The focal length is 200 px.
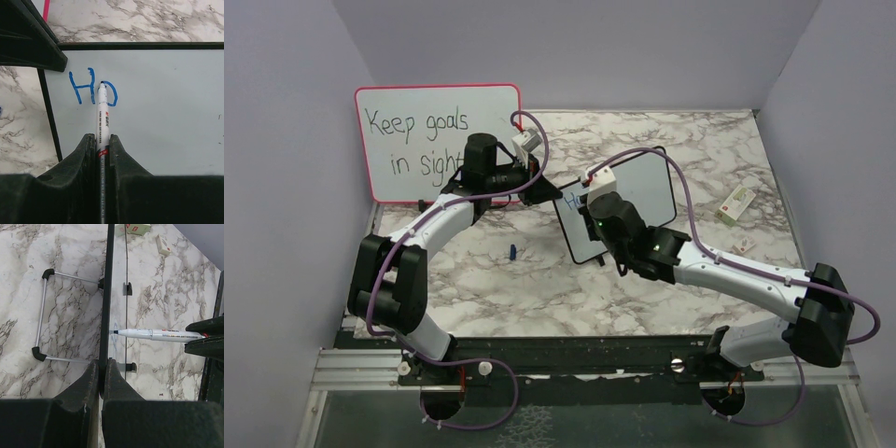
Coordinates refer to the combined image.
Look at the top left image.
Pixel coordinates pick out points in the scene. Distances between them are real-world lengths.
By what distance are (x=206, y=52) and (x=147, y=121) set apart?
0.091 metres

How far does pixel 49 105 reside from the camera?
204 mm

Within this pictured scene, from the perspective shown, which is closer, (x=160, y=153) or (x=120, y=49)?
(x=120, y=49)

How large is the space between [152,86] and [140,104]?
0.077ft

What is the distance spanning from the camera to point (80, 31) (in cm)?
39.6

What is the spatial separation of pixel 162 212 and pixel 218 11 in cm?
53.1

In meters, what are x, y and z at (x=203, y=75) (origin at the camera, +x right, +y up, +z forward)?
(0.088, 0.035, 0.195)

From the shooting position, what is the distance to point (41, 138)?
0.331m

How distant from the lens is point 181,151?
0.265m

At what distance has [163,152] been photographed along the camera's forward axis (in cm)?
26.3

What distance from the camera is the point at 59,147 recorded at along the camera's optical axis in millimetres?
244

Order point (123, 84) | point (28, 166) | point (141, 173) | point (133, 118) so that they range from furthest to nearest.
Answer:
point (28, 166), point (133, 118), point (123, 84), point (141, 173)

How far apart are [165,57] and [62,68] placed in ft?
0.298

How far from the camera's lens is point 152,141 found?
0.249m

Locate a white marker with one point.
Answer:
(102, 117)

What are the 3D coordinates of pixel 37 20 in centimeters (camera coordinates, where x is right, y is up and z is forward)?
(-5.7, 7.0, 15.6)

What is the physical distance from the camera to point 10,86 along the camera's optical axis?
350mm

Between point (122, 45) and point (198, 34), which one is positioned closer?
point (122, 45)
